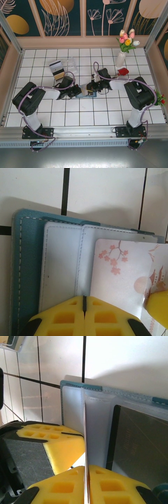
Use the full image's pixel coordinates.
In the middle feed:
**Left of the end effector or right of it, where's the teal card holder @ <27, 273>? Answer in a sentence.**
In the photo, the teal card holder @ <27, 273> is found to the left of the gripper.

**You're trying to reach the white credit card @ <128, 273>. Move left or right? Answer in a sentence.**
To grasp the white credit card @ <128, 273>, the jaws have to slide right.

